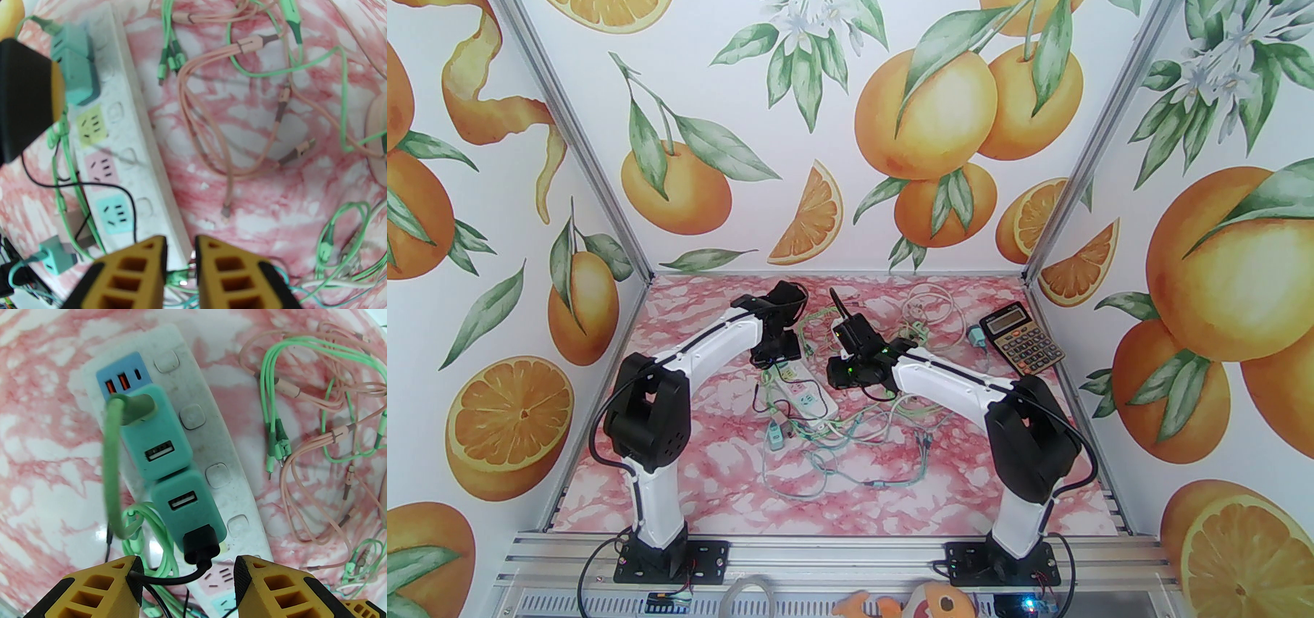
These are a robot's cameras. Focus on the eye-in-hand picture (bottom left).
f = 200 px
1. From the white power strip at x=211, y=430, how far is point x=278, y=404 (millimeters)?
about 76 millimeters
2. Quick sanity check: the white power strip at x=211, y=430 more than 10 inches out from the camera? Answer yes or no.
no
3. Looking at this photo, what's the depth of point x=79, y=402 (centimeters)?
about 15.1 centimeters
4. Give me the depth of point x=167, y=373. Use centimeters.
about 12.3 centimeters
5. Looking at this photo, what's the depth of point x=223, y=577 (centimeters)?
about 15.0 centimeters
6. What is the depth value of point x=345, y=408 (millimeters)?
about 160 millimeters
